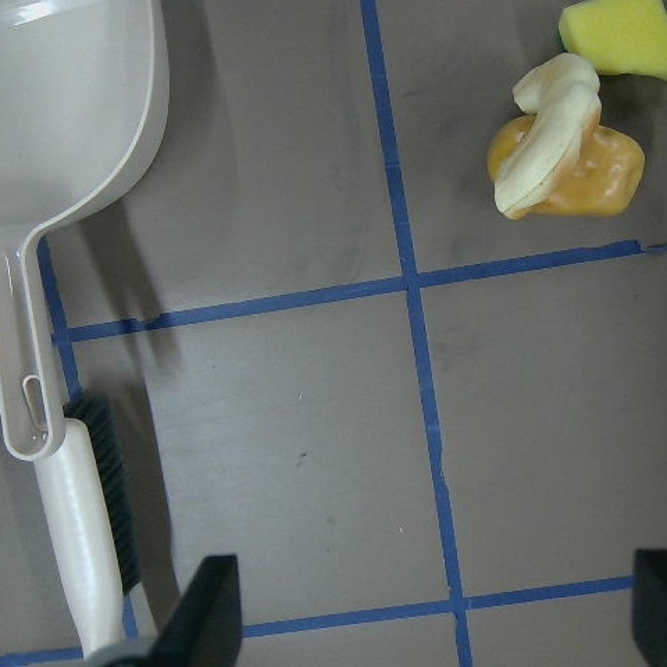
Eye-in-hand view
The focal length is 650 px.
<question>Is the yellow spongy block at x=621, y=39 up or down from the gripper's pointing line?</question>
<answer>You'd move up.</answer>
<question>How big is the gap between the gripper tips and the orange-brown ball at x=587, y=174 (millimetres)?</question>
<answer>I'd put it at 276 millimetres.</answer>
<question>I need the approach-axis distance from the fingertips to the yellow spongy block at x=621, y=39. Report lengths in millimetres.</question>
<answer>Roughly 240 millimetres.</answer>
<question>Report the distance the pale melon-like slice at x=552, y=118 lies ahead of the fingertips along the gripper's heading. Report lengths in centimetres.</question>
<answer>19.4 centimetres or so.</answer>
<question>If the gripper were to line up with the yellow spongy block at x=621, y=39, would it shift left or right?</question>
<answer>Hmm, right.</answer>
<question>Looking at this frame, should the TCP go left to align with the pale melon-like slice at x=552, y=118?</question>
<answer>No</answer>
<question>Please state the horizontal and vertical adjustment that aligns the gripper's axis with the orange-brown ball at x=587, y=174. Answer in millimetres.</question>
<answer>It's 100 millimetres right and 127 millimetres up in the gripper's frame.</answer>
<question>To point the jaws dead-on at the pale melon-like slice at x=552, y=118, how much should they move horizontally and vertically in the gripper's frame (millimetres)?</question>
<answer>Move 73 millimetres right and 152 millimetres up.</answer>
